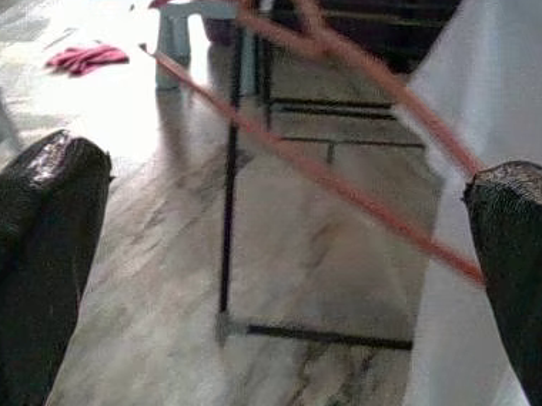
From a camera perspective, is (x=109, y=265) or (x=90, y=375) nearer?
(x=90, y=375)

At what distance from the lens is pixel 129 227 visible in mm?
1153

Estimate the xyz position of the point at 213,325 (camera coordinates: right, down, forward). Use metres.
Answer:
(-0.098, 0.206, 0.982)

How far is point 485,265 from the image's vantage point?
0.099m

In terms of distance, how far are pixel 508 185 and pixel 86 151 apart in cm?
6.6

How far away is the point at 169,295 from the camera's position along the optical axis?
102.4 centimetres

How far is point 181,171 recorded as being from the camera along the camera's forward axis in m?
1.301

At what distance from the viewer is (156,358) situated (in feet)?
3.041

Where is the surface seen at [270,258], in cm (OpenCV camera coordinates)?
(-0.2, 10.5, 111.0)

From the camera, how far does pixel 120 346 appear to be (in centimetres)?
93.9

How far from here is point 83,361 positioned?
914mm

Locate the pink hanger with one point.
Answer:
[293, 7]

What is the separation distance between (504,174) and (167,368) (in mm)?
881

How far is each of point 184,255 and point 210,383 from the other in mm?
277

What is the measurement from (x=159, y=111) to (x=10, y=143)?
2.254ft

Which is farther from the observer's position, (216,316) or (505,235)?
(216,316)

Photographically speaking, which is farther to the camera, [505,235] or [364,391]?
[364,391]

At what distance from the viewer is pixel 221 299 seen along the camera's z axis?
0.922m
